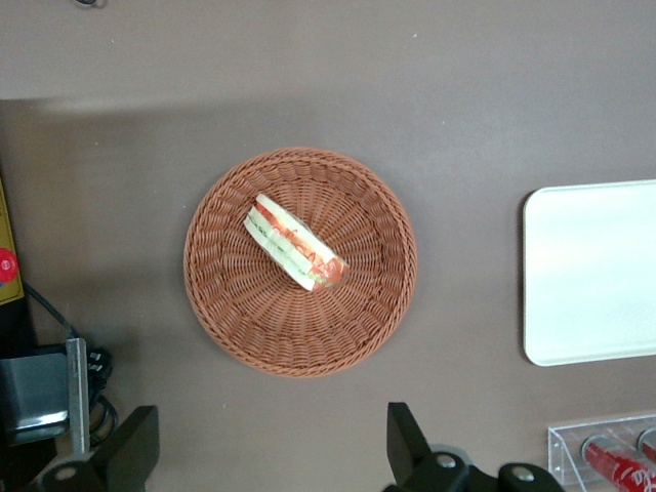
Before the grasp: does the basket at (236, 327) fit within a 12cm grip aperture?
No.
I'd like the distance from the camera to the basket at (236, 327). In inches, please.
Approx. 20.9in.
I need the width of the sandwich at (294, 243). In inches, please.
Approx. 2.1in.
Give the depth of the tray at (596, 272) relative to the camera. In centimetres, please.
Approx. 58.7cm.
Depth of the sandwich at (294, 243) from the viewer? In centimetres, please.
Approx. 45.1cm.
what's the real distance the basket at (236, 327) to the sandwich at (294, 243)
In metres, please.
Approx. 0.161m.
